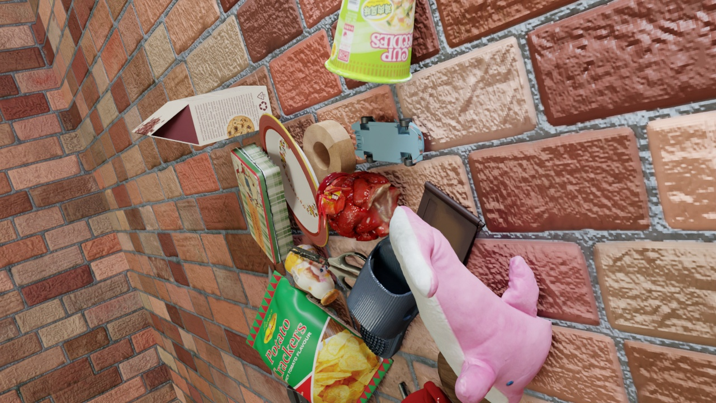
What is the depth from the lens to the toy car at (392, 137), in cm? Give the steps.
Opposite edges: (355, 139), (424, 143)
Actual size across the line of sight ≈ 8.5 cm
Apparent size = √((424 - 355)² + (143 - 139)²) = 69 px
Focal length ≈ 510 px
Depth = focal length · actual size / apparent size = 510 · 8.5 / 69 = 62.8 cm
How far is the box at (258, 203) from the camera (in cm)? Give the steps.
Opposite edges: (251, 144), (277, 263)
Actual size across the line of sight ≈ 21.8 cm
Apparent size = √((277 - 251)² + (263 - 144)²) = 122 px
Depth = focal length · actual size / apparent size = 510 · 21.8 / 122 = 91.1 cm
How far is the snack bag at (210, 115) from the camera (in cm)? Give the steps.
Opposite edges: (132, 131), (269, 101)
Actual size across the line of sight ≈ 23.2 cm
Apparent size = √((269 - 132)² + (131 - 101)²) = 140 px
Depth = focal length · actual size / apparent size = 510 · 23.2 / 140 = 84.5 cm
